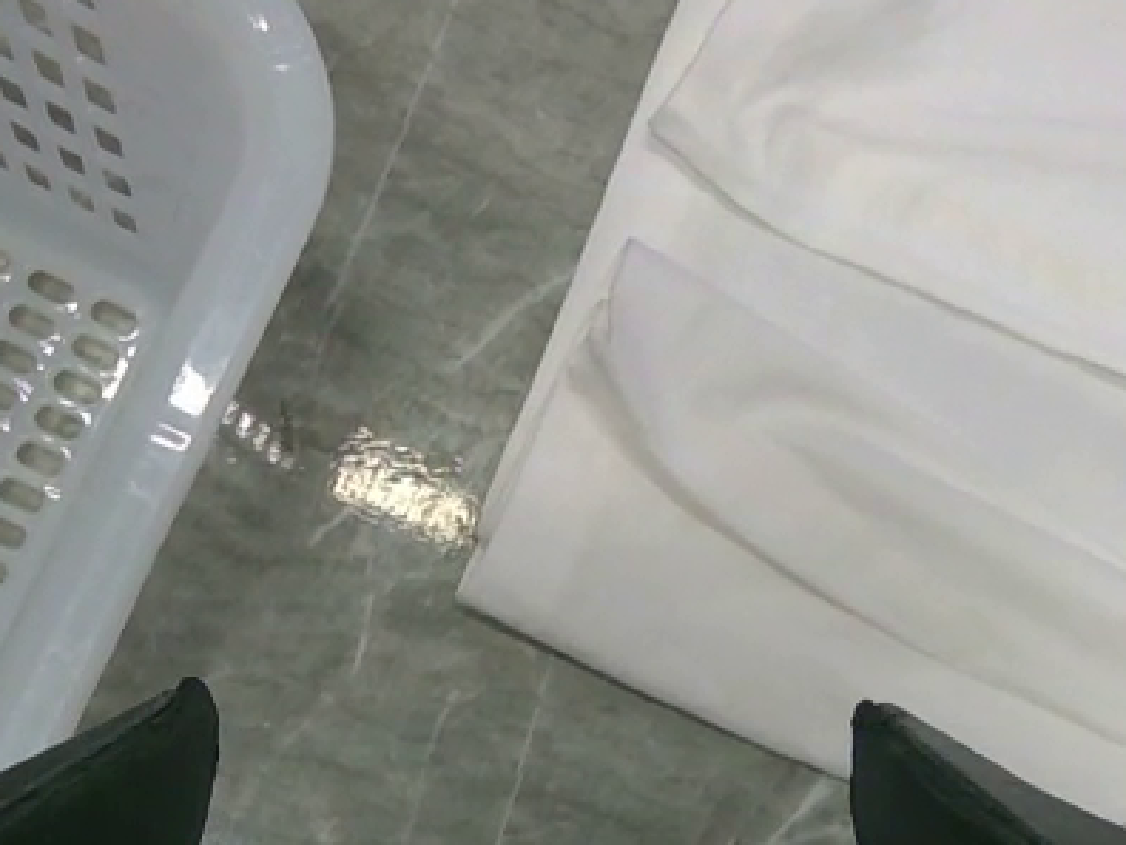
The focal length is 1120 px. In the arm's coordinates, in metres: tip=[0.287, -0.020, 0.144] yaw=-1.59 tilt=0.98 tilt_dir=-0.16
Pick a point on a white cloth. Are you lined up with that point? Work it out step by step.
White cloth: pixel (649, 541)
Where the gripper would land if lowered straight down: (447, 702)
Error right in the picture ≈ 0.050 m
Error up in the picture ≈ 0.042 m
Picture right, in the arm's axes = (cos(yaw), sin(yaw)) = (cos(-1.59), sin(-1.59)) = (-0.019, -1.000)
Picture up, in the arm's axes = (-sin(yaw), cos(yaw)) = (1.000, -0.019)
Move = error right × picture right + error up × picture up = 0.050 × (-0.019, -1.000) + 0.042 × (1.000, -0.019) = (0.041, -0.051) m
New position = tip + move = (0.287, -0.020) + (0.041, -0.051) = (0.328, -0.071) m
Distance to move = √(0.041² + (-0.051)²) = 0.065 m
Lined up (within 0.02 m)? 0.065 ≥ 0.02, so no
